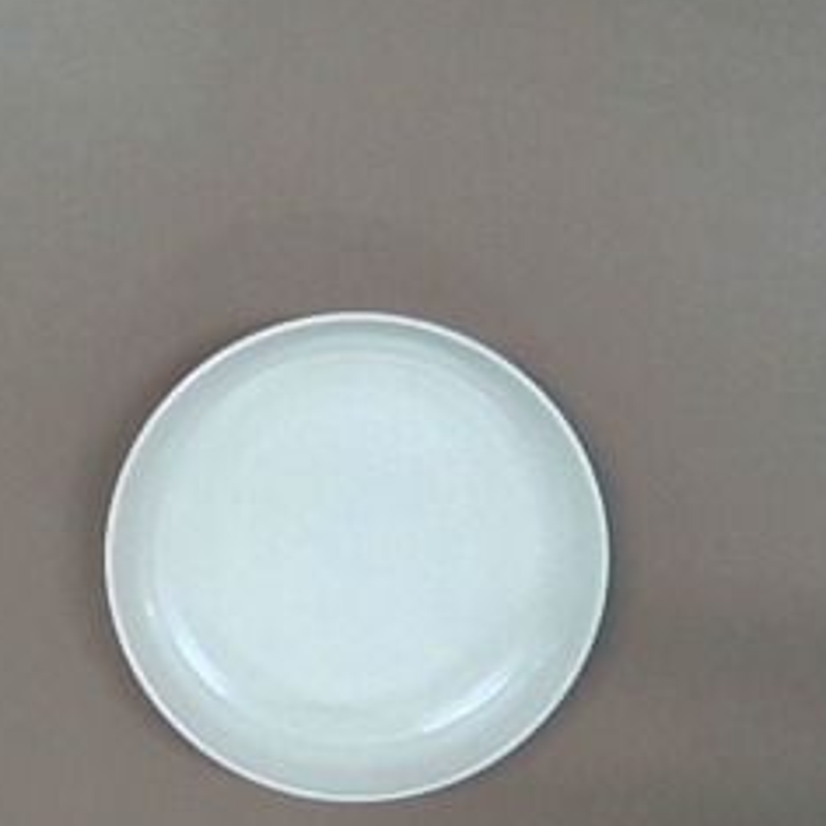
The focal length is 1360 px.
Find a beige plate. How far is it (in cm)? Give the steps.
Location: (358, 558)
Opposite edges: (107, 582), (605, 533)
Size in pixels = √((605 - 107)² + (582 - 533)²) = 500 px
Actual size ≈ 19.8 cm
Distance = focal length · actual size / size in pixels = 1360 · 19.8 / 500 = 53.9 cm
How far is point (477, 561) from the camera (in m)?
0.55
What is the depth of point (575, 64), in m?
0.51
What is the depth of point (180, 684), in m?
0.56
